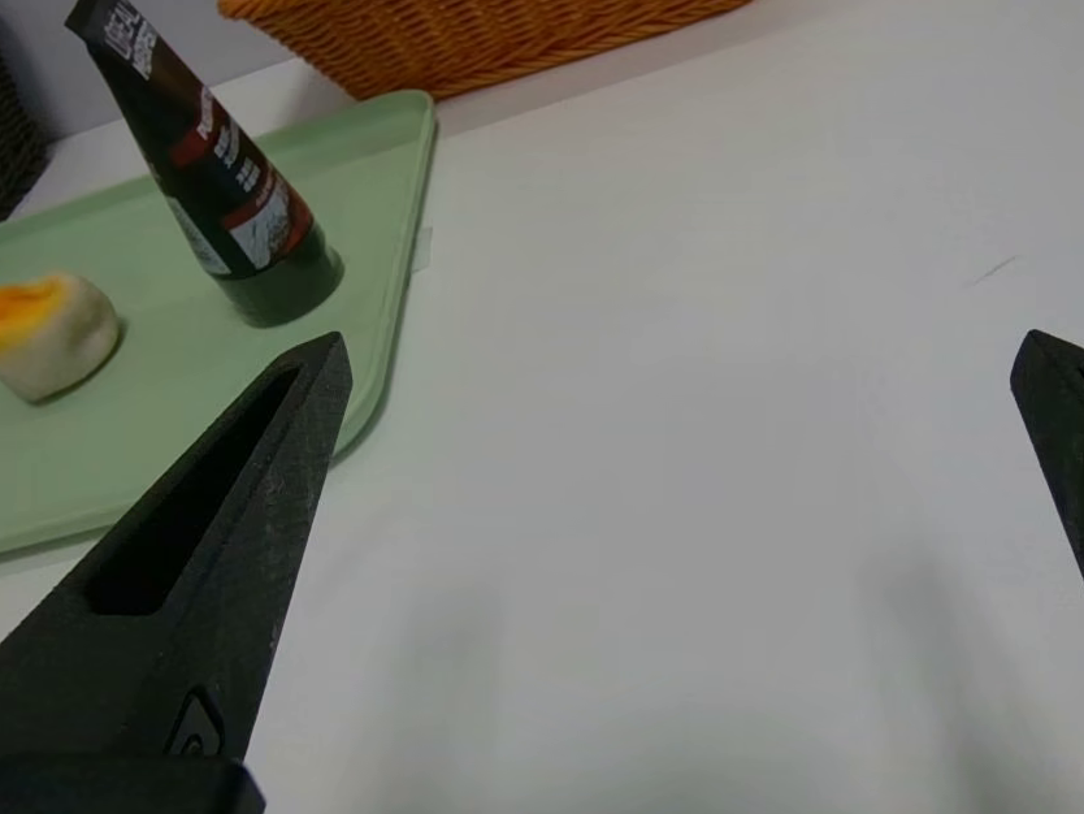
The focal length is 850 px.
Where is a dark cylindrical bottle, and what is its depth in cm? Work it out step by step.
Location: (250, 225)
Edges: (156, 179), (231, 117)
Span in the image = √((231 − 156)² + (179 − 117)²) = 97 px
True span ≈ 3.4 cm
Distance = focal length × true span ÷ span in the image = 850 × 3.4 ÷ 97 = 29.8 cm
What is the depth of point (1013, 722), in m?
0.162
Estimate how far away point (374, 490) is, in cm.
25.9
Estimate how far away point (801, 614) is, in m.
0.190
